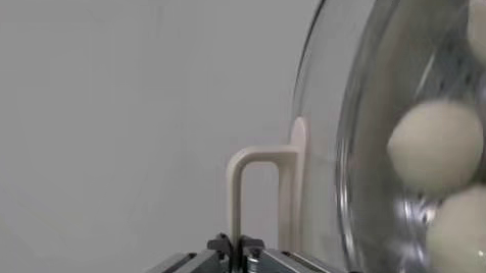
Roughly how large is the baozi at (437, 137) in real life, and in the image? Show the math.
Real size ≈ 7.6 cm
Edge pixels: (420, 191), (450, 102)
Size in pixels = √((450 - 420)² + (191 - 102)²) = 94 px
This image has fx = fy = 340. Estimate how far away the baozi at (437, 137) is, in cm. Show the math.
Distance = focal length × real size / size in pixels = 340 × 7.6 / 94 = 27.5 cm
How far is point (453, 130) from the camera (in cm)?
25.4
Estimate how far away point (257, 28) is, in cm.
52.5
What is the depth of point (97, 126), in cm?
52.7
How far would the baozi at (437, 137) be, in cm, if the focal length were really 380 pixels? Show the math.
Distance = focal length × real size / size in pixels = 380 × 7.6 / 94 = 30.7 cm
